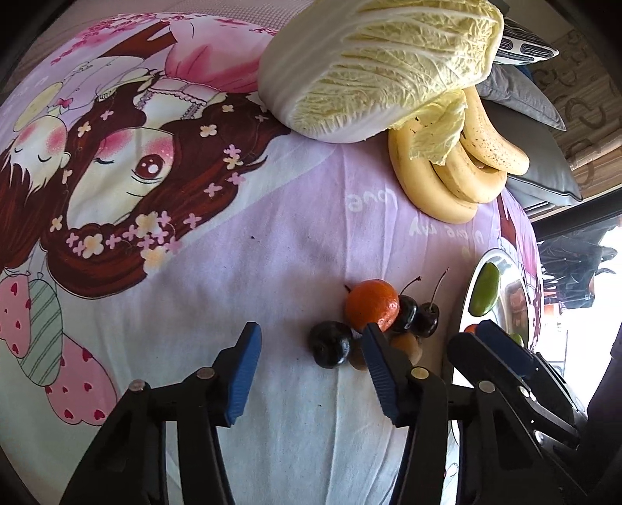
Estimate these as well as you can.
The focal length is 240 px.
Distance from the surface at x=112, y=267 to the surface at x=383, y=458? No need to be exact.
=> 24cm
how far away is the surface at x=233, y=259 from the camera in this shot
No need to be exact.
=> 14cm
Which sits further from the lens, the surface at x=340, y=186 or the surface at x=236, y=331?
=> The surface at x=340, y=186
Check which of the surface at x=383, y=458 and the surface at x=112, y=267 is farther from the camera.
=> The surface at x=383, y=458
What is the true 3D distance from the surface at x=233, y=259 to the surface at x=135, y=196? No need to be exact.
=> 8cm
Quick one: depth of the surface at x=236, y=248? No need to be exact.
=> 14cm
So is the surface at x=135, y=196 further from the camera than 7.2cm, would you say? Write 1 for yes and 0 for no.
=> 1
